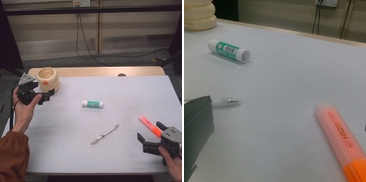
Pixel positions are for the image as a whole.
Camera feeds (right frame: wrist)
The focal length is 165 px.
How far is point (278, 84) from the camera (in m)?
0.255
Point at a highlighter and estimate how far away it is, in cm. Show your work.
Position in the image: (345, 139)
Endpoints: (334, 154), (355, 140)
Span in the image = √((355 - 334)² + (154 - 140)²) = 25 px
True span ≈ 2.4 cm
Depth = focal length · true span / span in the image = 165 · 2.4 / 25 = 15.8 cm
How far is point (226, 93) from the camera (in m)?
0.234
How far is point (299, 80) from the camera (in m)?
0.266
